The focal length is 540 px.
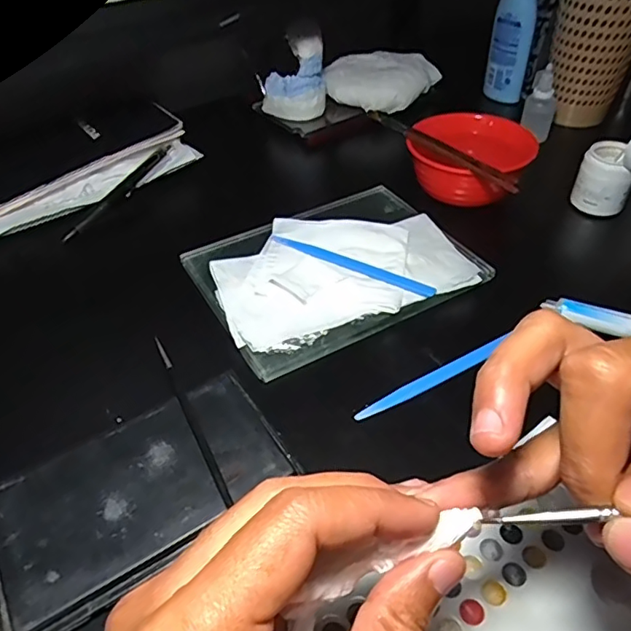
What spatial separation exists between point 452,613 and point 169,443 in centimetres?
16.6

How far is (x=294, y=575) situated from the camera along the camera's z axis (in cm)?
13.6

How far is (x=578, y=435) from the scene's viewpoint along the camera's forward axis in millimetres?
156

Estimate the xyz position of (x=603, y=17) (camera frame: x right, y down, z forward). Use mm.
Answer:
(273, -282, 509)

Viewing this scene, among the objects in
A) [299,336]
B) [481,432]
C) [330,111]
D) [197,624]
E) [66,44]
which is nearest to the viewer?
[197,624]

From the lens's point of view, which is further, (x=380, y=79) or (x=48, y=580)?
(x=380, y=79)

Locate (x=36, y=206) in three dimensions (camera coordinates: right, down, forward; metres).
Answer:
(-0.247, -0.096, 0.475)

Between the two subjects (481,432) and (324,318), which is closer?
(481,432)

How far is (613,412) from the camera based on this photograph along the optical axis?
0.15 m

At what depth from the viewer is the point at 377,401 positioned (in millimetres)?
333

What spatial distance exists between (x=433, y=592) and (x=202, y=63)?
1.904ft

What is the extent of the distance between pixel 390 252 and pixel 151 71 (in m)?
0.36

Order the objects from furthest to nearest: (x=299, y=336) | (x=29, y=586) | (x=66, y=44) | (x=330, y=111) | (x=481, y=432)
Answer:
1. (x=330, y=111)
2. (x=66, y=44)
3. (x=299, y=336)
4. (x=29, y=586)
5. (x=481, y=432)

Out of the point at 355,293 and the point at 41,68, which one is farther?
the point at 41,68

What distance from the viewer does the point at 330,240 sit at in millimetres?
424

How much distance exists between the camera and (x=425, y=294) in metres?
0.39

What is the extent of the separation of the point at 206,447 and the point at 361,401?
9.9 centimetres

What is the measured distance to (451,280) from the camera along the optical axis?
1.293 ft

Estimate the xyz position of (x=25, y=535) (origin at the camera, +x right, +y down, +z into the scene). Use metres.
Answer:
(-0.142, 0.108, 0.264)

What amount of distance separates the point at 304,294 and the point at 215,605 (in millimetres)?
263

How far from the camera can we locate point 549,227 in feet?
1.95

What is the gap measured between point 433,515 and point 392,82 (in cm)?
52.3

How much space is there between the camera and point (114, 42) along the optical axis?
0.56 metres
